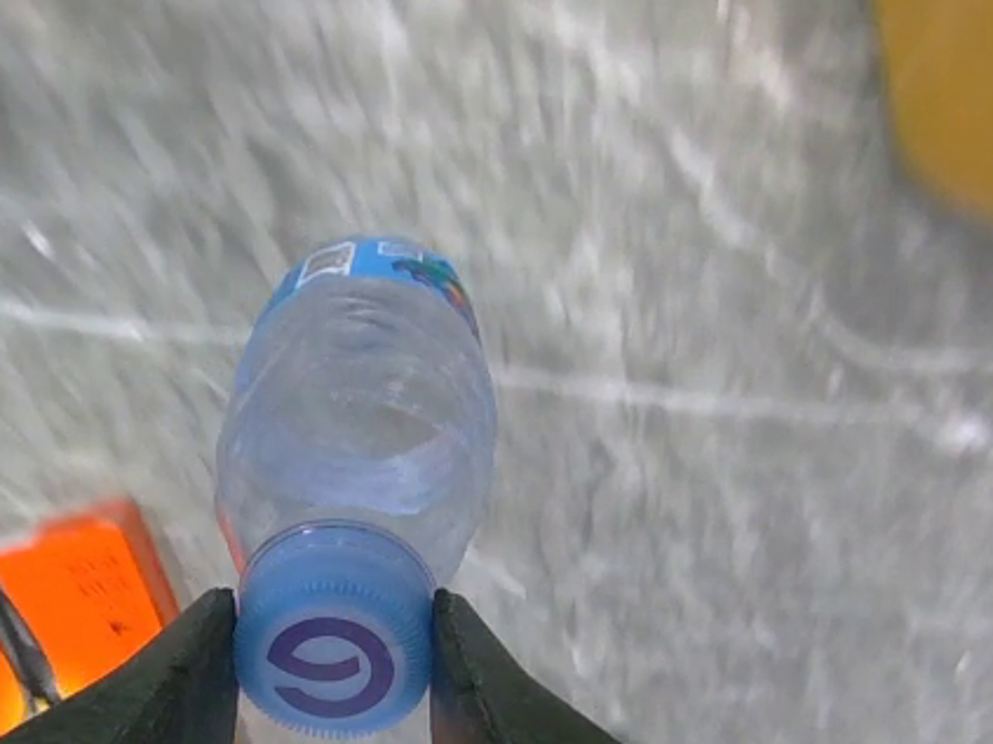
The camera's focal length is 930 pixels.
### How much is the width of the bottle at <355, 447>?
Probably around 5.6 cm.

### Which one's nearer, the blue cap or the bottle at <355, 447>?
Closer: the blue cap

